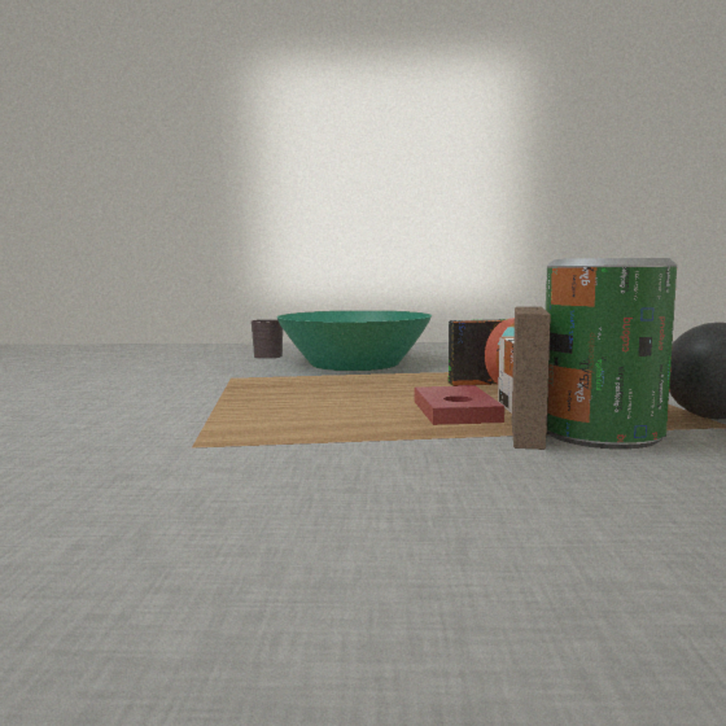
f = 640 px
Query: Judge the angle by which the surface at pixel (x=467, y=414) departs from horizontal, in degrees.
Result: ~88°
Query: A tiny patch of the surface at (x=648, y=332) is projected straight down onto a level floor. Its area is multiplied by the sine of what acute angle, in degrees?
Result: ~0°
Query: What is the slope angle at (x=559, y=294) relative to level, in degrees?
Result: ~90°
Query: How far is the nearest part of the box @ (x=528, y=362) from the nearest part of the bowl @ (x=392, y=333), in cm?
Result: ~21 centimeters
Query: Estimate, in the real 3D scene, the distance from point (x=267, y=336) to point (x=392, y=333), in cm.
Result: ~18 centimeters
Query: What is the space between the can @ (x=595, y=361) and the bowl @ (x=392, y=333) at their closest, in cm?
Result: ~22 centimeters
